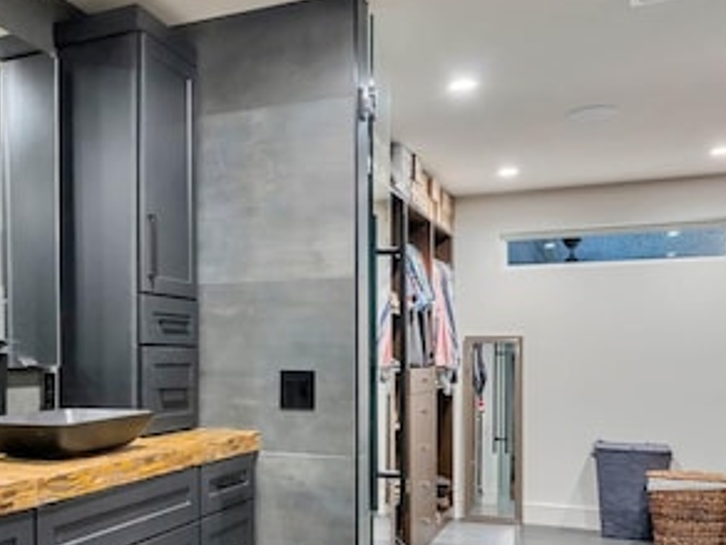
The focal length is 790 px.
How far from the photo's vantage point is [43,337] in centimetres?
262

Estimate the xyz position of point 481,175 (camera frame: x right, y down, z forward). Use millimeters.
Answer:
(773, -656, 5909)

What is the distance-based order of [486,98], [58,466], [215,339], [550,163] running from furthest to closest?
[550,163] → [486,98] → [215,339] → [58,466]

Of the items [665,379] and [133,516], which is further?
[665,379]

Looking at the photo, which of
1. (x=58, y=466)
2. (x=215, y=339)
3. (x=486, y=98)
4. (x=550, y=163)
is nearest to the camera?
(x=58, y=466)

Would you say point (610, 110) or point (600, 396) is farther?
point (600, 396)

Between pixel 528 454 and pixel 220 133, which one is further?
pixel 528 454

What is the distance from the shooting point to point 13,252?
8.42 ft

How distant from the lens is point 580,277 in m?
6.45

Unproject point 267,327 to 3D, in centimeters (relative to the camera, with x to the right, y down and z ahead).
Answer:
(-36, 20, 291)

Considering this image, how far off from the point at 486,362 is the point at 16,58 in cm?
476

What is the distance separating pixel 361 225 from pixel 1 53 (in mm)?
1353

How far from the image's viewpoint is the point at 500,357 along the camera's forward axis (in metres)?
6.61

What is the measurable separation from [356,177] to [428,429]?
3.01 metres

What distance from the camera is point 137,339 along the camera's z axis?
263 cm

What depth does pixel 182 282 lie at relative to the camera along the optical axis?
2.89 metres

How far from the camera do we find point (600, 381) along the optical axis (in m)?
6.33

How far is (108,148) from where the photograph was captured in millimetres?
2735

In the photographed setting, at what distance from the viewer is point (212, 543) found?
2.50 metres

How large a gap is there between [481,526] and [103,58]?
461 cm

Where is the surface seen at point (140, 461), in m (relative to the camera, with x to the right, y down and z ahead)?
(-0.62, 0.52, 2.08)

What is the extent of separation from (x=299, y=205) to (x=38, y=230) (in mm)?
939

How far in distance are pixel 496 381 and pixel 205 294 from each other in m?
4.05
